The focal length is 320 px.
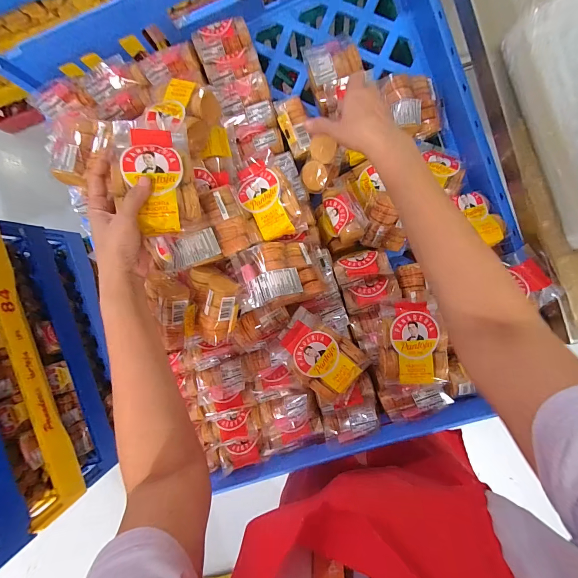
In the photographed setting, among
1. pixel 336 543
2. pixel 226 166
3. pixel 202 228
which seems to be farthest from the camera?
pixel 226 166

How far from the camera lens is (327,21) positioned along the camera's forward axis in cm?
56.1

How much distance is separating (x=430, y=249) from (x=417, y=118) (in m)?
0.28

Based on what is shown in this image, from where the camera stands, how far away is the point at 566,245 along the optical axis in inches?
15.77

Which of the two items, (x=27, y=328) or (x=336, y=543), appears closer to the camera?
(x=336, y=543)

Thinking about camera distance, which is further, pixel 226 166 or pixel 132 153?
pixel 226 166

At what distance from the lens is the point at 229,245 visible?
42.7 cm

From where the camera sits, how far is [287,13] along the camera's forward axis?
557mm

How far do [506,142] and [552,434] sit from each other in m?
0.38

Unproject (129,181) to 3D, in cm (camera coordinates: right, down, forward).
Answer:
(-17.6, -11.8, 35.2)

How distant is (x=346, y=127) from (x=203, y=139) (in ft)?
0.64

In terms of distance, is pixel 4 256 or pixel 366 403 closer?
pixel 366 403

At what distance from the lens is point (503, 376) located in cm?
27.7

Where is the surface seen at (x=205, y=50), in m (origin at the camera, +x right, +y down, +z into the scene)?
(-0.131, -0.372, 0.499)

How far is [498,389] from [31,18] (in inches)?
61.14

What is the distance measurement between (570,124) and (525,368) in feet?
0.96

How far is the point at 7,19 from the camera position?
1.01 metres

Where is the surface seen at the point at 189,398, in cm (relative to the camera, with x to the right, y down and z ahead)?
(-16.1, 17.7, 51.9)

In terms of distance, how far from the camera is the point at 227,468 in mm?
493

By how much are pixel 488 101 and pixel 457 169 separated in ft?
0.31

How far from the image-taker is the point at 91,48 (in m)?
0.52

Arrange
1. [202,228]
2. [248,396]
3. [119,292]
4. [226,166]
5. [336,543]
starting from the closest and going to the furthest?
[336,543] < [119,292] < [202,228] < [226,166] < [248,396]

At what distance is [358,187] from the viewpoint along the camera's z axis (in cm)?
53.0
